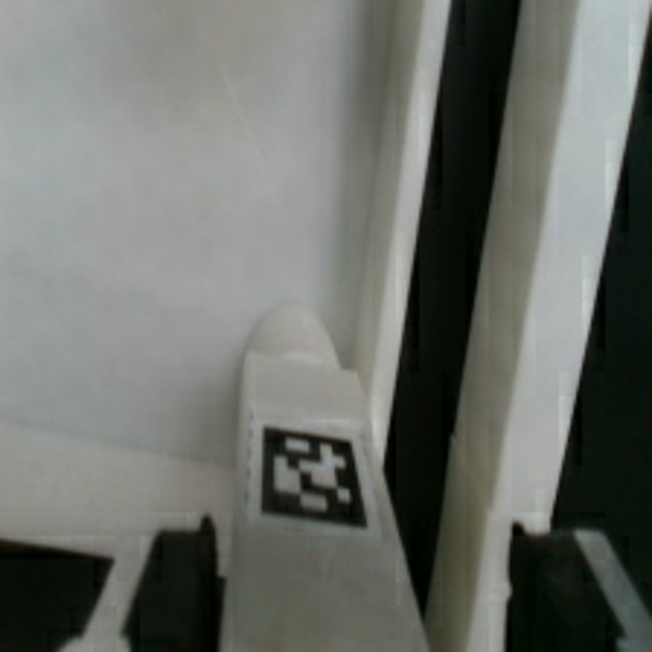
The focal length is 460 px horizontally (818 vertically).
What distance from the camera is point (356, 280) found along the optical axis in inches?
5.84

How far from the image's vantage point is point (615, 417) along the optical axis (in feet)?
0.571

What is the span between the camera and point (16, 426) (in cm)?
14.3

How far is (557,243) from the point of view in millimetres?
128

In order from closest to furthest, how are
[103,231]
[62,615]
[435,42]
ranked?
[435,42] < [103,231] < [62,615]

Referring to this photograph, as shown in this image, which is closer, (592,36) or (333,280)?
(592,36)

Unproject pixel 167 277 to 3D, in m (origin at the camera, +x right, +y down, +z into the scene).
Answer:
(-0.050, -0.007, 0.141)

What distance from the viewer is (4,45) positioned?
0.408 ft

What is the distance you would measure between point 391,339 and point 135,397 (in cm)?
8.1

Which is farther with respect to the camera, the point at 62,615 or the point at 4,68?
the point at 62,615

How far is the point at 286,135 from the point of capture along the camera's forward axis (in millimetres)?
138

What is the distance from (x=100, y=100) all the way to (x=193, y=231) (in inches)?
1.25

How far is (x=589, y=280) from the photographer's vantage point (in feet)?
0.430

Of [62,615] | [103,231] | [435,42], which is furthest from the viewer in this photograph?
[62,615]

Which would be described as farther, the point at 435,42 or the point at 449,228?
the point at 449,228

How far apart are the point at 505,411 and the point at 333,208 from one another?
6.2 centimetres

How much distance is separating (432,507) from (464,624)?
0.026 meters

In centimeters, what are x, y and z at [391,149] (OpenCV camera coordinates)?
(1.8, -2.8, 13.3)

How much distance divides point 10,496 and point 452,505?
140 mm

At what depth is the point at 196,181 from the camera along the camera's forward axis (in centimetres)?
13.7

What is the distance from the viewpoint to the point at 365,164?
0.466ft

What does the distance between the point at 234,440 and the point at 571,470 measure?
4.97 inches

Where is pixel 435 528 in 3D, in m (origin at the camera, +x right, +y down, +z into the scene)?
(0.039, 0.043, 0.171)
